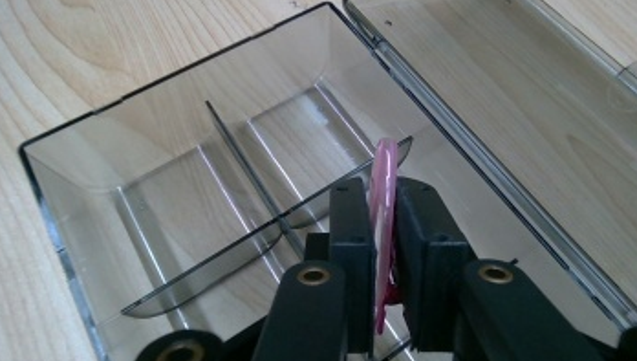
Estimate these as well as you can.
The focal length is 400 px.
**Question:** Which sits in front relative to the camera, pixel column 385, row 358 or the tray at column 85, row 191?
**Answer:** pixel column 385, row 358

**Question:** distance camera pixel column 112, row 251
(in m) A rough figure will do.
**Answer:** 0.17 m

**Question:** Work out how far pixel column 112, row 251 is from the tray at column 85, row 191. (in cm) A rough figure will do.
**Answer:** 3 cm

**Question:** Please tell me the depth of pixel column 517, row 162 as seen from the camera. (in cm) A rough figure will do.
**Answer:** 18 cm

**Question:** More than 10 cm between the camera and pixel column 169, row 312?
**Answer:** yes

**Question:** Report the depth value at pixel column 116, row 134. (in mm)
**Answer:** 156 mm

